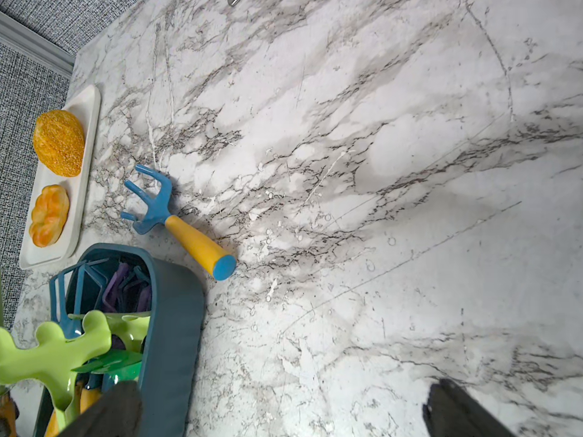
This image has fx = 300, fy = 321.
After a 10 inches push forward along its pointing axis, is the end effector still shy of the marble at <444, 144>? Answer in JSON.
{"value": false}
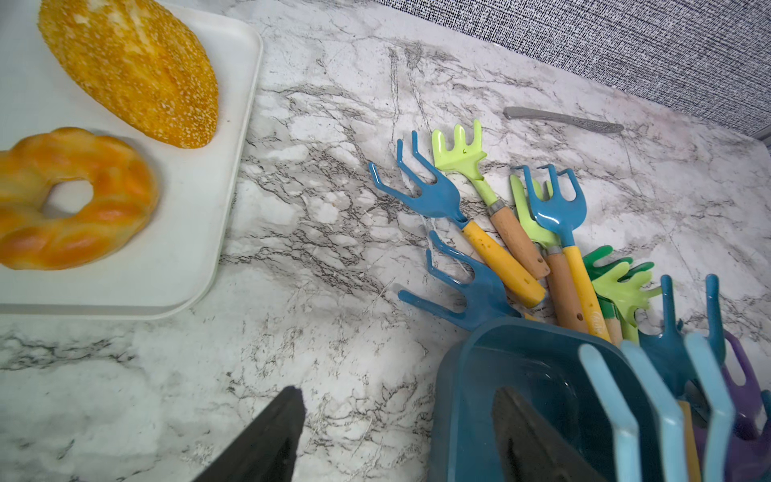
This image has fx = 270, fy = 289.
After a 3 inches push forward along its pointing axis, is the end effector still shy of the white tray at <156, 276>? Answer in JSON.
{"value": true}
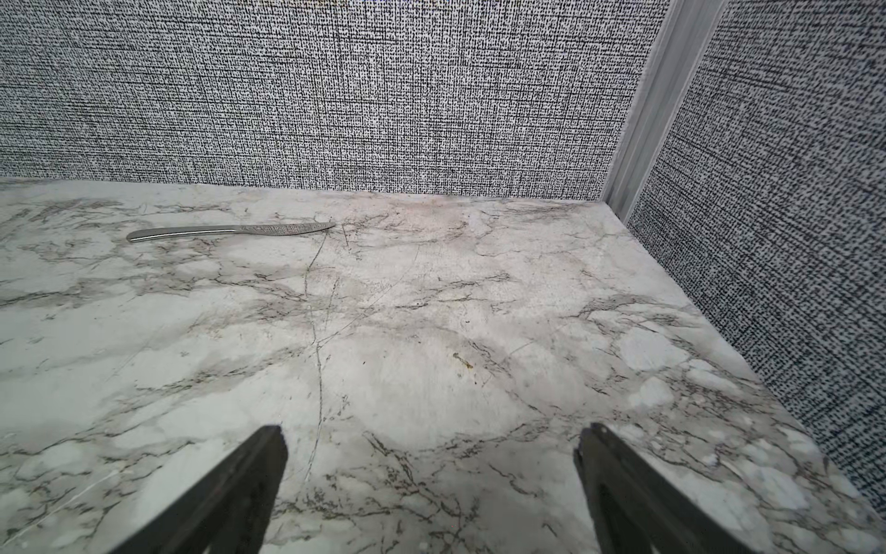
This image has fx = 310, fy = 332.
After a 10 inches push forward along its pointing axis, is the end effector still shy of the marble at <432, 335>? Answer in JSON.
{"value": false}
